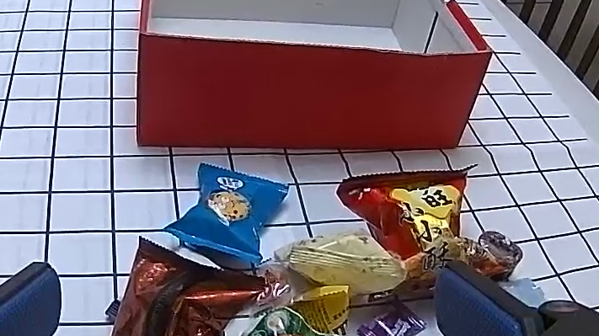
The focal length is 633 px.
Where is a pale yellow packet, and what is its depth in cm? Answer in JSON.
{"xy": [345, 262], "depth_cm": 37.7}
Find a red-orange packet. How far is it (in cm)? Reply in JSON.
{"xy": [412, 211], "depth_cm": 40.1}
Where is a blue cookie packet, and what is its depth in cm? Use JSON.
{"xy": [228, 211], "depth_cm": 42.1}
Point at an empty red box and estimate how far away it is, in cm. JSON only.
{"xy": [306, 89], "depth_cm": 48.2}
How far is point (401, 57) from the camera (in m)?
0.466
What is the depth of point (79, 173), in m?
0.479
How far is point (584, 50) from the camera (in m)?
1.198
